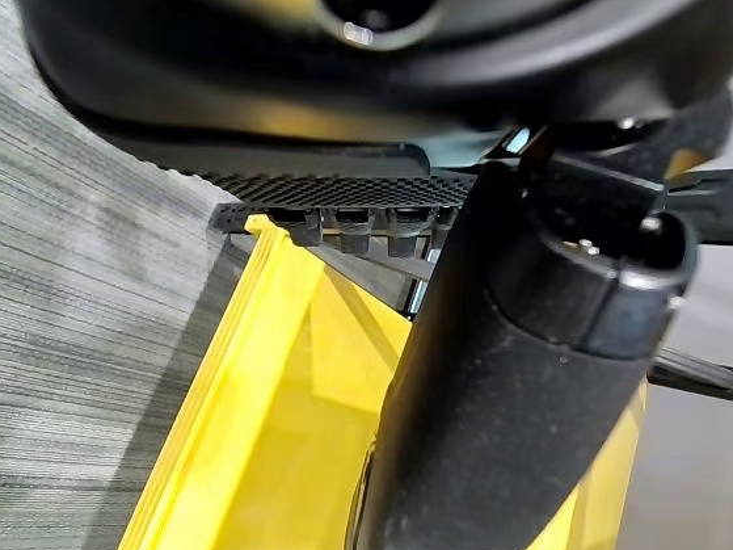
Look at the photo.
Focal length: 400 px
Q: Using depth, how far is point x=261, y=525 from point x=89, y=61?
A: approximately 61cm
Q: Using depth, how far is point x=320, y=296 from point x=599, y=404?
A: approximately 50cm
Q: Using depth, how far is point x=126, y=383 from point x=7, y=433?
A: approximately 13cm
